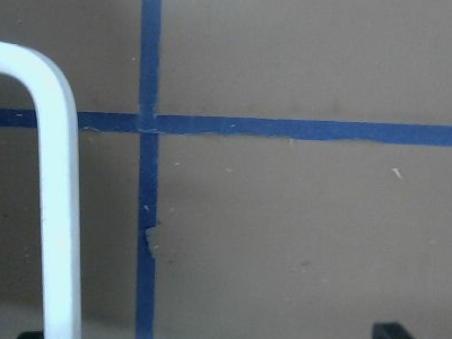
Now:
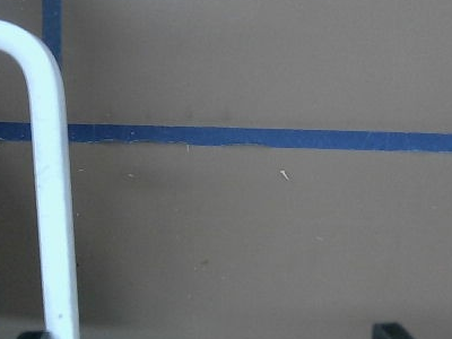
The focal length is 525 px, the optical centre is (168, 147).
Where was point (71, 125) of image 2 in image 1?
[168, 118]
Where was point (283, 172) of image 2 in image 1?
[395, 170]
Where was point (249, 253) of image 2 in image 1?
[354, 255]
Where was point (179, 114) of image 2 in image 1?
[283, 106]
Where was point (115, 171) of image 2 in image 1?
[213, 165]
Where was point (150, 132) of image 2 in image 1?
[252, 125]
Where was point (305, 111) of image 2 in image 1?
[422, 105]
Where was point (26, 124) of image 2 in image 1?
[121, 115]
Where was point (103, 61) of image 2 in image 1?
[203, 50]
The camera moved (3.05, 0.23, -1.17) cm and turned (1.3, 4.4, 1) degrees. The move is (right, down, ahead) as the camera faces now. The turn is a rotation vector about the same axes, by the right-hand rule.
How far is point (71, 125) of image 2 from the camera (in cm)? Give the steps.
In image 1: (168, 118)
Lens distortion: small
Without the rotation = (168, 118) rotated by (-1.3, -4.4, -1) degrees = (127, 130)
Disparity in x = 127 − 71 = 56 px
Pixels from centre = 127 − 168 = -41 px
Depth = (focal length × move right − pixels from centre × move ahead) ÷ disparity = (525 × 3.05 − (-41) × (-1.17)) ÷ 56 = (1601.25 − 47.97) ÷ 56 = 1553.28 ÷ 56 = 27.7 cm
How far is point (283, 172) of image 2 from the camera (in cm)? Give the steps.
In image 1: (395, 170)
Lens distortion: small
Without the rotation = (395, 170) rotated by (-1.3, -4.4, -1) degrees = (349, 178)
Disparity in x = 349 − 283 = 66 px
Pixels from centre = 349 − 168 = 181 px
Depth = (focal length × move right − pixels from centre × move ahead) ÷ disparity = (525 × 3.05 − 181 × (-1.17)) ÷ 66 = (1601.25 − (-211.77)) ÷ 66 = 1813.02 ÷ 66 = 27.5 cm
